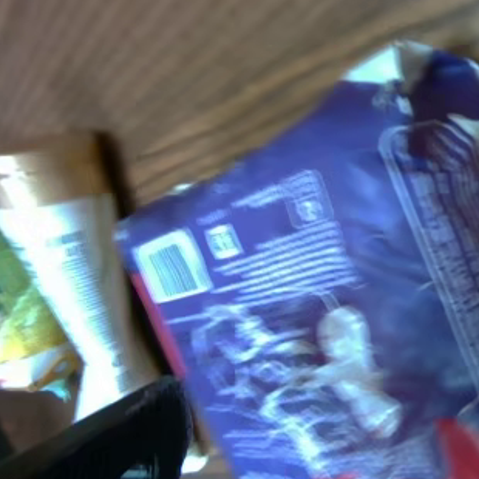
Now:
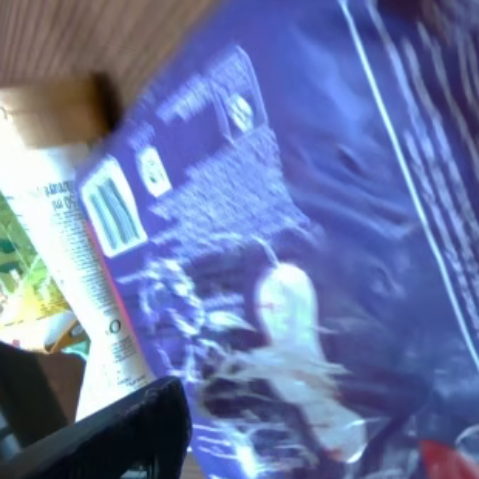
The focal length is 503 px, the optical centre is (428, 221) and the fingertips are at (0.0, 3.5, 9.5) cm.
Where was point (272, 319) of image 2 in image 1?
[330, 346]
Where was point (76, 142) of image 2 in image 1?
[84, 197]
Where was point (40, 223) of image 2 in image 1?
[50, 270]
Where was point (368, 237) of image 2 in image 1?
[400, 290]
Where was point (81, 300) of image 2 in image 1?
[86, 338]
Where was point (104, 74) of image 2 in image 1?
[107, 134]
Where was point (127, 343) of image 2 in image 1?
[130, 374]
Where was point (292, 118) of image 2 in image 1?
[348, 216]
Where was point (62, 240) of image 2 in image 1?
[71, 284]
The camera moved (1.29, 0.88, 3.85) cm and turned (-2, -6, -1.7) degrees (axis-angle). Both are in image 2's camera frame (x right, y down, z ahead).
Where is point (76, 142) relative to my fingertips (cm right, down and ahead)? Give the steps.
Same point in image 1: (84, 197)
Lens distortion: small
Without the rotation = (84, 197) rotated by (2, 6, 1.7) degrees = (157, 173)
Shift in x = 157 − 76 = 81 px
Pixels from centre = 157 − 428 = -271 px
Depth = (focal length × move right − pixels from centre × move ahead) ÷ shift = (503 × 1.29 − (-271) × 3.85) ÷ 81 = (648.87 − (-1043.35)) ÷ 81 = 1692.22 ÷ 81 = 20.9 cm
Right of the camera ≈ -14.8 cm
Down from the camera ≈ -3.3 cm
From the fingertips = (right, down, depth) − fingertips = (-14.8, -3.3, 20.9) − (0.0, 3.5, 9.5) = (-14.8, -6.8, 11.4) cm
Between the fingers? no
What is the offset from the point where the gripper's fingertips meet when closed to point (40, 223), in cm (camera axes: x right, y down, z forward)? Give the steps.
Same point in image 1: (50, 270)
Lens distortion: small
Without the rotation = (50, 270) rotated by (2, 6, 1.7) degrees = (126, 240)
Shift in x = 126 − 40 = 86 px
Pixels from centre = 126 − 428 = -302 px
Depth = (focal length × move right − pixels from centre × move ahead) ÷ shift = (503 × 1.29 − (-302) × 3.85) ÷ 86 = (648.87 − (-1162.7)) ÷ 86 = 1811.57 ÷ 86 = 21.1 cm
Right of the camera ≈ -16.5 cm
Down from the camera ≈ 0.1 cm
From the fingertips = (right, down, depth) − fingertips = (-16.5, 0.1, 21.1) − (0.0, 3.5, 9.5) = (-16.5, -3.4, 11.6) cm
Between the fingers? no
